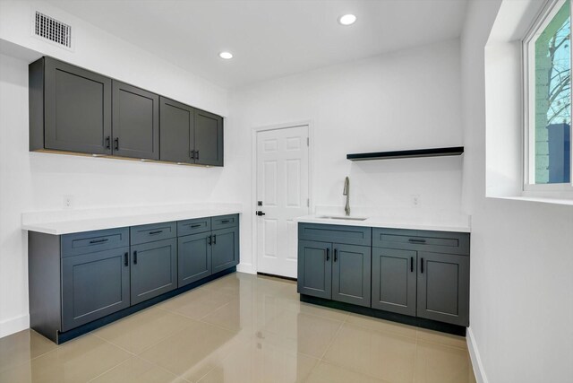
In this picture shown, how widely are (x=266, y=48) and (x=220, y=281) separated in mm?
3037

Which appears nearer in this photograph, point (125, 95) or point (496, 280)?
point (496, 280)

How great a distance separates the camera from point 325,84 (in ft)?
12.0

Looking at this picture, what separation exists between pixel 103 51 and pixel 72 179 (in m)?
1.34

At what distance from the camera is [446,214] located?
9.79 feet

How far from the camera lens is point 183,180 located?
413 cm

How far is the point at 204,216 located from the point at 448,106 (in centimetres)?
313

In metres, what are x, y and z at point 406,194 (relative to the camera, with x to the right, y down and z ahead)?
(1.36, 0.03, 3.17)

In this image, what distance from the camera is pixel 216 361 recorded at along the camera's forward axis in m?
2.07

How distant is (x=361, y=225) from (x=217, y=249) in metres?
2.08

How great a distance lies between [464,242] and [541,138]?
1.24 m

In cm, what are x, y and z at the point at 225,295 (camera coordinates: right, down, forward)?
(-74, 125, 334)

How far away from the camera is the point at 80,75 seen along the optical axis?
2.62m

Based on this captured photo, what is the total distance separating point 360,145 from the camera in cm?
344

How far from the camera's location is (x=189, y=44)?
3111 mm

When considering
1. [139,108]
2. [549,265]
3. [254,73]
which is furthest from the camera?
[254,73]

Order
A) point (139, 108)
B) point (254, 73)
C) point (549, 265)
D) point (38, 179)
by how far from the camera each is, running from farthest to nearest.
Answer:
point (254, 73)
point (139, 108)
point (38, 179)
point (549, 265)

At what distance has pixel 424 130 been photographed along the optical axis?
3.10 metres

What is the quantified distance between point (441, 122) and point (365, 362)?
2485mm

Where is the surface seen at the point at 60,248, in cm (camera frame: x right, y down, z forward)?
(-183, 46, 225)

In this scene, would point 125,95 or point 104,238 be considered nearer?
point 104,238

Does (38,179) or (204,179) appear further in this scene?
(204,179)

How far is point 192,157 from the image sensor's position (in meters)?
3.90
